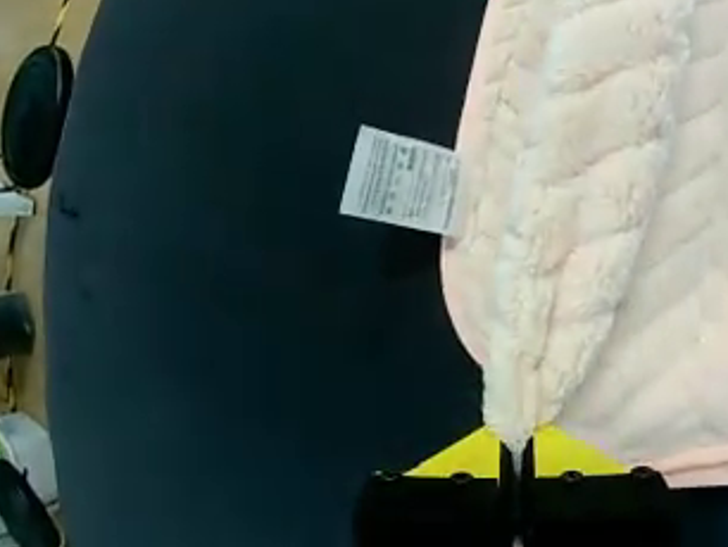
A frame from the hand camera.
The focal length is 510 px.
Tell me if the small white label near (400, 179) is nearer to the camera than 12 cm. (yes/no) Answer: no
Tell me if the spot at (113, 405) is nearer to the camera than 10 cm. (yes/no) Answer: no
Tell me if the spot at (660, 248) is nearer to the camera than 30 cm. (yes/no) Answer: yes
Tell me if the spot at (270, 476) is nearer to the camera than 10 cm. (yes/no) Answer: no
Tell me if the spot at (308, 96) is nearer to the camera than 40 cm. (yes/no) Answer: yes
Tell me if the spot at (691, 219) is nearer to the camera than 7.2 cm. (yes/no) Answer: no
